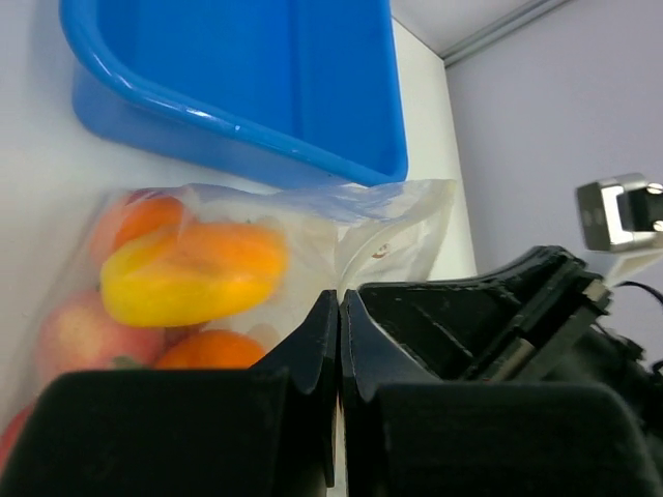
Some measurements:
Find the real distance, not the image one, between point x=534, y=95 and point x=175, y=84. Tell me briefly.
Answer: Straight-line distance, point x=534, y=95 to point x=175, y=84: 676 mm.
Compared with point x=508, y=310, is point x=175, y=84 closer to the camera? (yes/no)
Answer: No
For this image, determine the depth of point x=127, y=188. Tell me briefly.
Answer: From the viewpoint of this photo, point x=127, y=188 is 332 mm away.
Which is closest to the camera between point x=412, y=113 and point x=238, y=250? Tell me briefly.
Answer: Comparing point x=412, y=113 with point x=238, y=250, the nearer to the camera is point x=238, y=250.
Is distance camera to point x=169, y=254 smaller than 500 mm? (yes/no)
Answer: Yes
